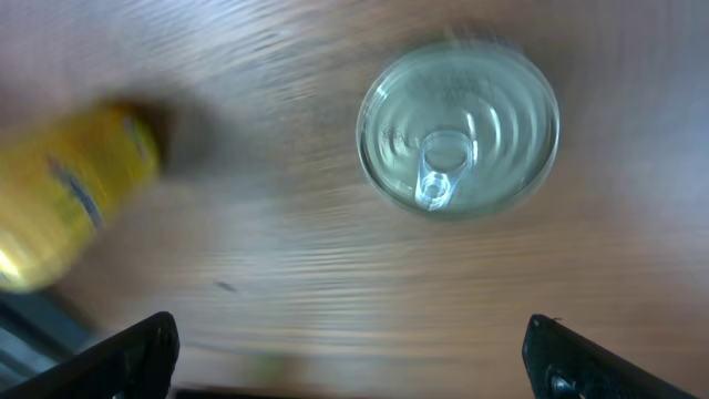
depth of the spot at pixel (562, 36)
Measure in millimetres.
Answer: 139 millimetres
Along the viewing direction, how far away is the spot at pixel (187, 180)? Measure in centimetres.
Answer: 22.6 centimetres
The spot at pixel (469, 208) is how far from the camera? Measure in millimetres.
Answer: 194 millimetres
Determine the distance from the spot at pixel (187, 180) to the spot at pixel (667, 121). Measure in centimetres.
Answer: 24.9 centimetres
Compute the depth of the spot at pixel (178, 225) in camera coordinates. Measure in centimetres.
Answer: 25.6 centimetres
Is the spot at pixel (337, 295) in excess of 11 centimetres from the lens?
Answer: yep
